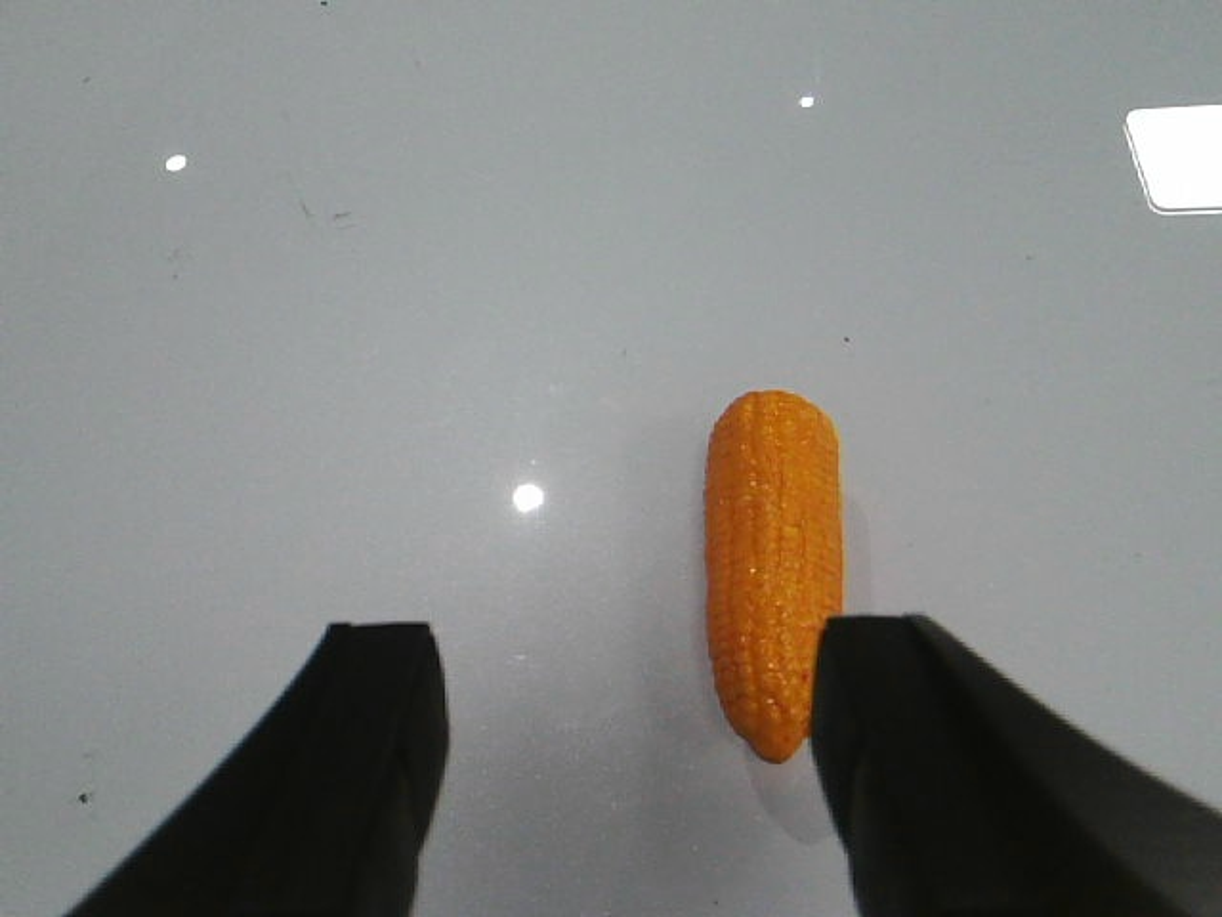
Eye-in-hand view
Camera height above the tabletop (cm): 33.1
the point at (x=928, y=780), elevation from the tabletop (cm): 23.9
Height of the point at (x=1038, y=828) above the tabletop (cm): 24.7
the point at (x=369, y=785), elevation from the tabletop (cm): 24.7
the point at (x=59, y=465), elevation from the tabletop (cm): 0.0
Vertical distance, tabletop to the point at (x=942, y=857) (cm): 24.4
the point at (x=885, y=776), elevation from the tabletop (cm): 23.9
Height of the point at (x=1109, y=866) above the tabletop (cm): 25.3
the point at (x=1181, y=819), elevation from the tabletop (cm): 24.9
